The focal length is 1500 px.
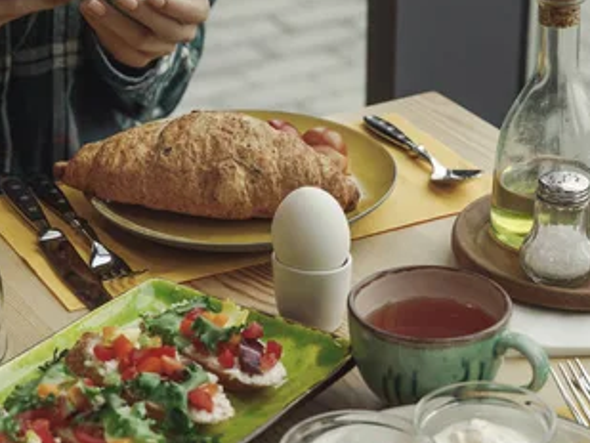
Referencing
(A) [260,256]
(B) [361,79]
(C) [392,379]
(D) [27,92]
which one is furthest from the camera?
(B) [361,79]

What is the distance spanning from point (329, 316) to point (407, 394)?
0.18m

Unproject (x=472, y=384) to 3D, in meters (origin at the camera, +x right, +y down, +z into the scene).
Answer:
(0.14, 0.12, 1.14)

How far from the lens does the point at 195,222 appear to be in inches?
59.9

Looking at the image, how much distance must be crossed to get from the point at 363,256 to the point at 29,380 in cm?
39

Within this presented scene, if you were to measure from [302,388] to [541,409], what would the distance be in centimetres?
21

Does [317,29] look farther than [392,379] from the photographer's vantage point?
Yes

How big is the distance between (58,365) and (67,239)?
0.96 ft

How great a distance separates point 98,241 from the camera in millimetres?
1505

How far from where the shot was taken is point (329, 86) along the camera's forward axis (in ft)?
11.1

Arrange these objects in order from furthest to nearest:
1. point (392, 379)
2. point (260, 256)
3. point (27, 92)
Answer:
point (27, 92) → point (260, 256) → point (392, 379)

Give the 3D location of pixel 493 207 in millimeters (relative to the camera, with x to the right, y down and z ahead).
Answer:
(196, -14, 1482)

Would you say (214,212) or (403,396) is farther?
(214,212)

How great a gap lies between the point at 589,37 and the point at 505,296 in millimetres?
1763

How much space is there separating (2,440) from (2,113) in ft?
2.66

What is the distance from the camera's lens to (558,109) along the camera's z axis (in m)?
1.46

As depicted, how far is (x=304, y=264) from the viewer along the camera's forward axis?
134cm

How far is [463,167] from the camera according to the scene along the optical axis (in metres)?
1.66

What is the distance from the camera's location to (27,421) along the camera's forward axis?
1.14 m

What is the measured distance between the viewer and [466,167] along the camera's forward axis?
166cm

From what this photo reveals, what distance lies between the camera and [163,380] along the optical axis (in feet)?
3.91

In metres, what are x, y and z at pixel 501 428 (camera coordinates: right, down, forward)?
(0.15, 0.16, 1.13)

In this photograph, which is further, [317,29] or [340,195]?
[317,29]
